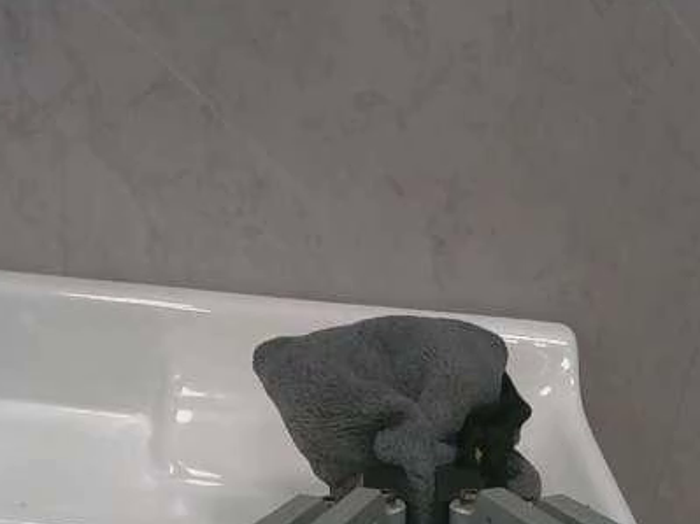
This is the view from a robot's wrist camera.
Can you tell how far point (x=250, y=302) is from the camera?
roughly 37.2 cm
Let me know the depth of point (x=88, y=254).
roughly 37.7 cm
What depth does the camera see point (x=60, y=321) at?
roughly 36.5 cm
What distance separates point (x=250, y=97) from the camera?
roughly 34.9 cm
